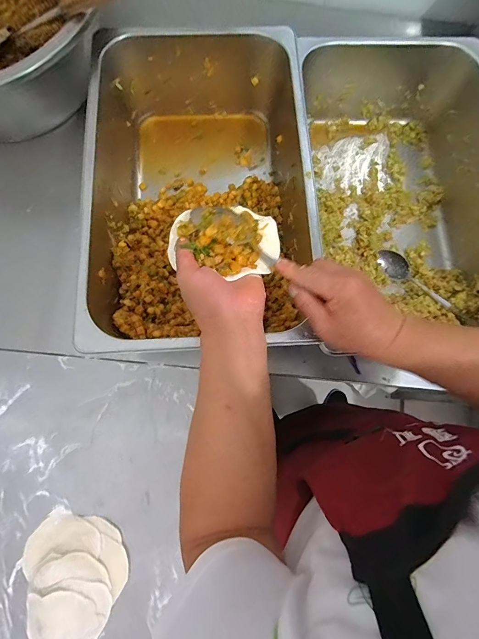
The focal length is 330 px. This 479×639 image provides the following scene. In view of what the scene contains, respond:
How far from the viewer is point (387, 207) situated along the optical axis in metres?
0.64

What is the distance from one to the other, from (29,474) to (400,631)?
0.57 m

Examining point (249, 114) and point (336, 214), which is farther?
point (249, 114)

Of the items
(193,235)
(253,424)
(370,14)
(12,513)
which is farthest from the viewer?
(370,14)

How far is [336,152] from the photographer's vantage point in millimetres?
664

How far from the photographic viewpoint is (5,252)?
31.29 inches

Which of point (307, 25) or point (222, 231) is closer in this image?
point (222, 231)

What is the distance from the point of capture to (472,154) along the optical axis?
1.857ft

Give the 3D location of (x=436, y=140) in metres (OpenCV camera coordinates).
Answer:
(0.376, -0.341, 0.639)

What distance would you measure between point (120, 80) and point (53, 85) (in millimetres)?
136

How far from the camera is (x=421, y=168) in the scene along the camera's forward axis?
66.0 cm

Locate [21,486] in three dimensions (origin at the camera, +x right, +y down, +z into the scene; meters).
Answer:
(-0.347, 0.266, 0.533)

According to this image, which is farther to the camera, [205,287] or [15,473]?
[15,473]

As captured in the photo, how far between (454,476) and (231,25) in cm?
97.8

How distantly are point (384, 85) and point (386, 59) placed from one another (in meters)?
0.04

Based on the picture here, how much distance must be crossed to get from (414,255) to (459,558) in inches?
21.02

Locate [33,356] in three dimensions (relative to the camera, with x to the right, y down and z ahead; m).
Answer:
(-0.351, 0.063, 0.569)

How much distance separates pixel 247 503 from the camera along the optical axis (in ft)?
0.99

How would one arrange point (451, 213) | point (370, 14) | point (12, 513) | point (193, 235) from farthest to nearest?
point (370, 14) → point (451, 213) → point (12, 513) → point (193, 235)

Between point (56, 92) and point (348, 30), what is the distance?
674 mm

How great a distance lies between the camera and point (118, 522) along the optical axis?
53.2 centimetres

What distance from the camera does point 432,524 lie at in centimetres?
20.8

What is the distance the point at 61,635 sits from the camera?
0.47 m
